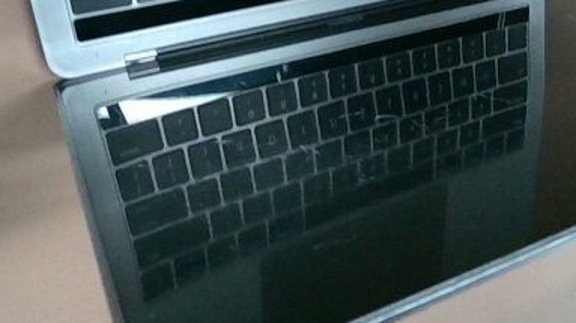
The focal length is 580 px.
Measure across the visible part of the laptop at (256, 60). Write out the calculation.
True size ≈ 21.2 cm
Edges: (47, 60), (542, 60)
Size in the image = 542 − 47 = 495 px
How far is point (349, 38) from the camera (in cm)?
29.1
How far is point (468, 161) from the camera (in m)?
0.162
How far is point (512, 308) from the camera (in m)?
0.522
